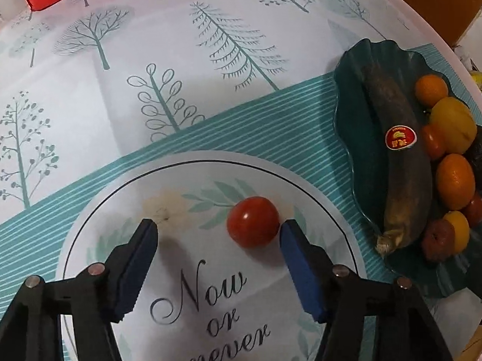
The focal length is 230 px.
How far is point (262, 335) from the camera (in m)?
0.107
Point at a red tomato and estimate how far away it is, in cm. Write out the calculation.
Position in the image: (254, 221)
Edge pixels: (227, 227), (278, 216)
Span in the image = √((278 − 227)² + (227 − 216)²) = 52 px
Actual span ≈ 2.7 cm
Distance = focal length × actual span ÷ span in the image = 230 × 2.7 ÷ 52 = 11.9 cm
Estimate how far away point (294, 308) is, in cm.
11.3
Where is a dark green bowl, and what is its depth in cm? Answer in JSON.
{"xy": [357, 124], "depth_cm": 14.1}
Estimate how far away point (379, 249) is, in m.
0.085
